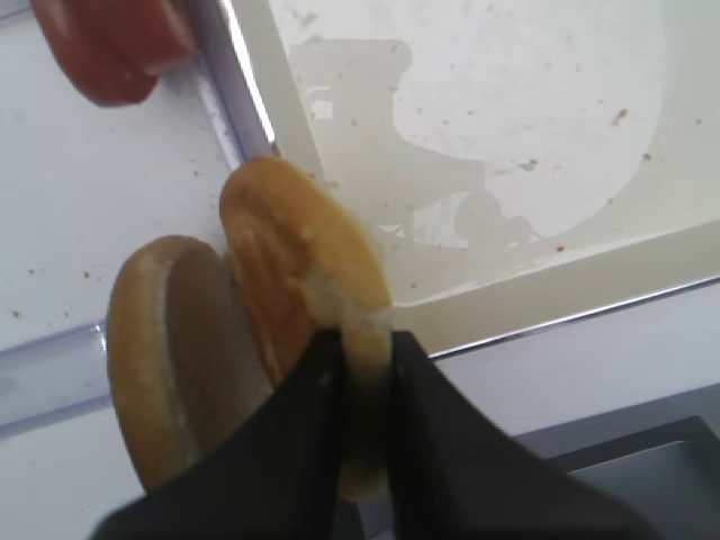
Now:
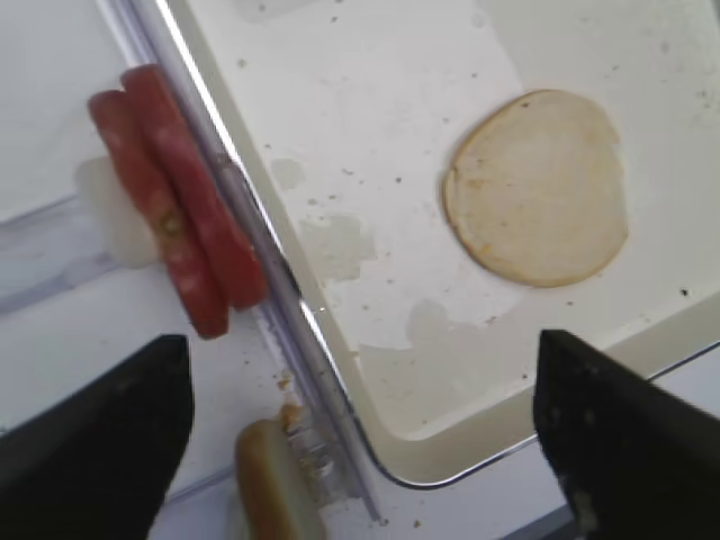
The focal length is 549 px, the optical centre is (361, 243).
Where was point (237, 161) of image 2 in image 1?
out of view
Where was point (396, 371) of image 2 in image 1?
[389, 215]
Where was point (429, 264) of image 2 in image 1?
[452, 73]
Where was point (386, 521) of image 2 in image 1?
hidden
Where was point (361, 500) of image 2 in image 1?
hidden
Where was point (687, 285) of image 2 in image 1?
out of view
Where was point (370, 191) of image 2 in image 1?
out of view
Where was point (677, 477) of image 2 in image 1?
on the gripper
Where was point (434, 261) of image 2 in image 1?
[461, 68]
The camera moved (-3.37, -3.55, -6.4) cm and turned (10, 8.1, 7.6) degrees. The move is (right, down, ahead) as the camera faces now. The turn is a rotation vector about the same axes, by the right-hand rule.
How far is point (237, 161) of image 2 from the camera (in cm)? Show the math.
In image 1: out of view, so can't triangulate
Depth by eye ≈ 21.3 cm
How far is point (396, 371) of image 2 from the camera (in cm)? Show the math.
In image 1: (389, 215)
Lens distortion: small
Without the rotation = (389, 215) rotated by (-10, -8.1, -7.6) degrees = (314, 313)
Disparity in x = 314 - 396 = -82 px
Pixels from centre = 314 - 361 = -47 px
Depth = (focal length · move right - pixels from centre · move ahead) / disparity = (549 · (-3.37) - (-47) · (-6.4)) / (-82) = (-1850.13 - 300.8) / (-82) = -2150.93 / (-82) = 26.2 cm
